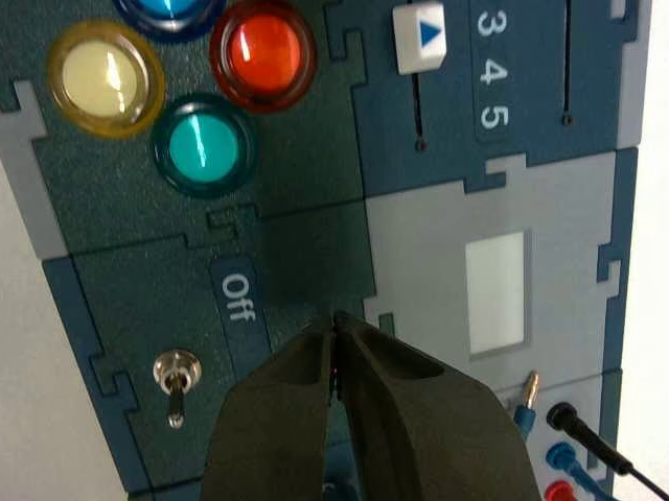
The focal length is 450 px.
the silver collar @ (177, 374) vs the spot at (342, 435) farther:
the spot at (342, 435)
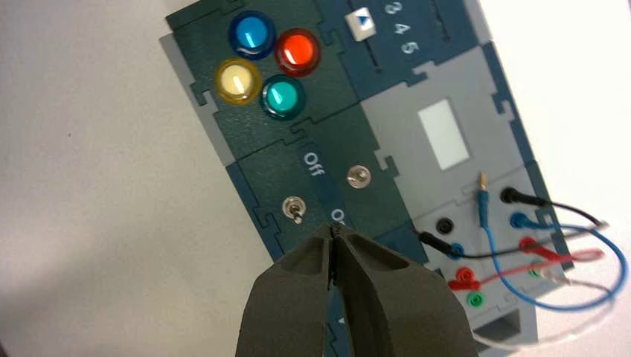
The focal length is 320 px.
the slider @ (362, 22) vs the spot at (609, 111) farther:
the spot at (609, 111)
